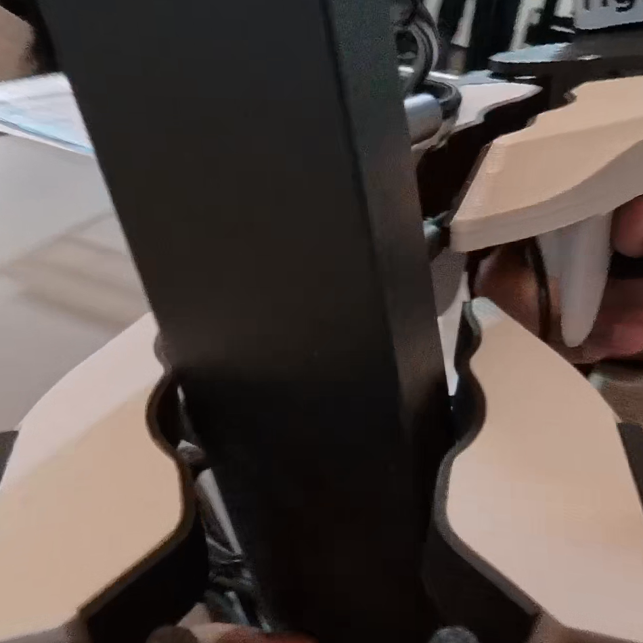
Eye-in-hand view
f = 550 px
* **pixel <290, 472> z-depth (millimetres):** 97
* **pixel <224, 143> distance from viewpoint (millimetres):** 75
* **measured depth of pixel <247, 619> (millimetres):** 171
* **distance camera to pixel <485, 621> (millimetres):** 67
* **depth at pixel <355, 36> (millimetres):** 69
